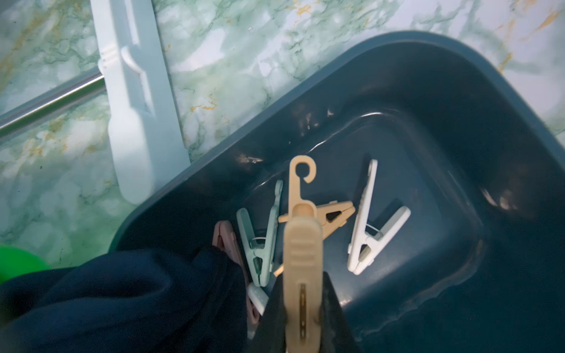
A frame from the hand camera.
(1) When the pink clothespin at (224, 240) is pulled away from the white clothespin at (360, 259), which side of the pink clothespin at (224, 240) goes first, left or right?
1) left
2) right
Solution: 1
(2) Is the claim 'the white clothespin at (360, 259) is nearer the camera than the tan plastic clothespin at (309, 248)' false?
1) no
2) yes
Solution: 2
(3) Which word, right or left, makes 'the pink clothespin at (224, 240) is not to the ___ of the gripper' false from the camera's view?
1) left
2) right
Solution: 1
(4) If both were the same real size, which would look smaller in the photo: the tan plastic clothespin at (309, 248) or the pink clothespin at (224, 240)?
1) the pink clothespin
2) the tan plastic clothespin
Solution: 1
(5) If I crop the image to keep only what lies left of the gripper, will the white clothespin at (360, 259) still be in the crop?
1) no
2) yes
Solution: 1
